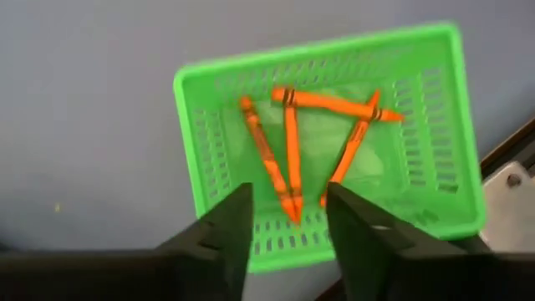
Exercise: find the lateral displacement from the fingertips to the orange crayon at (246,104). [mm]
I'd say 25 millimetres left.
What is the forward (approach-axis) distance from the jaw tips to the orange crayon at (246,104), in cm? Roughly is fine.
9 centimetres.
